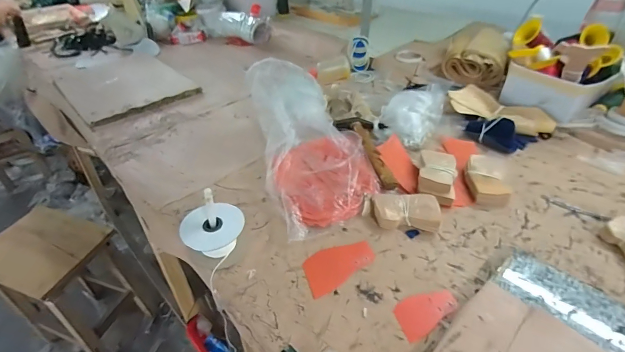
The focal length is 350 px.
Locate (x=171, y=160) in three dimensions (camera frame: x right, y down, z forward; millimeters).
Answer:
(-298, -34, 728)

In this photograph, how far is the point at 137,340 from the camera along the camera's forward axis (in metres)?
1.149

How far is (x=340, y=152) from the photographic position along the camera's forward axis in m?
0.687

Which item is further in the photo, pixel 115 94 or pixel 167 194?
pixel 115 94

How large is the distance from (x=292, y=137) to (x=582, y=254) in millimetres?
516

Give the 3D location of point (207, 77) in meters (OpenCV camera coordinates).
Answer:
(-0.324, -0.302, 1.055)

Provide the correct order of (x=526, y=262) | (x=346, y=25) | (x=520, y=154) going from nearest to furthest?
(x=526, y=262) < (x=520, y=154) < (x=346, y=25)

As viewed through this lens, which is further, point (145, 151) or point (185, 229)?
point (145, 151)

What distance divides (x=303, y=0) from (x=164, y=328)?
1.486 metres

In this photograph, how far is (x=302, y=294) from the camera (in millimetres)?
476

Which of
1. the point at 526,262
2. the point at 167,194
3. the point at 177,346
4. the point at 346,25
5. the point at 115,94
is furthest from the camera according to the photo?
the point at 346,25

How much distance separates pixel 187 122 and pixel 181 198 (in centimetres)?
29.6

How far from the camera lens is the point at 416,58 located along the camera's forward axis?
103.0 centimetres

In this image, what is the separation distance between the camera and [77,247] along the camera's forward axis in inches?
37.21

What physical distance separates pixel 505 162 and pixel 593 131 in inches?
9.14

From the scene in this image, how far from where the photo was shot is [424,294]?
1.555ft

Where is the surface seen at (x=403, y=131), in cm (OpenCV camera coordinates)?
(19.0, -9.4, 72.3)

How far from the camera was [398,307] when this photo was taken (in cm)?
45.9

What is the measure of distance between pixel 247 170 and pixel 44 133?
4.077ft

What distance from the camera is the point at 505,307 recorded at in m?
0.432

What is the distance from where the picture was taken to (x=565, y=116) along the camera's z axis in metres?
0.727

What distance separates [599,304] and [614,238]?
0.474ft

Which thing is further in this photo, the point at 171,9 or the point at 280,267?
the point at 171,9
